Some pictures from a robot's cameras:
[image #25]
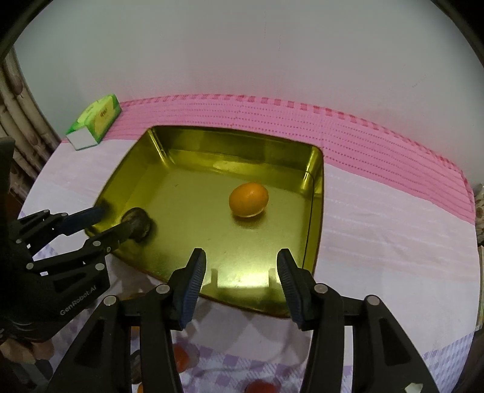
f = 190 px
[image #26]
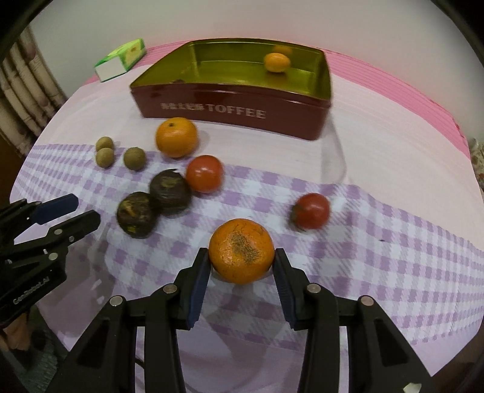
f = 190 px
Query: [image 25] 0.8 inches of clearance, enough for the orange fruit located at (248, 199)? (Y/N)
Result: N.
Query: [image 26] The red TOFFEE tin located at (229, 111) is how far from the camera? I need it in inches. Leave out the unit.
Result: 6.8
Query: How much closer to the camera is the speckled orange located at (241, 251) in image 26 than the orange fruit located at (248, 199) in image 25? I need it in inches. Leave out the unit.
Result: 2.7
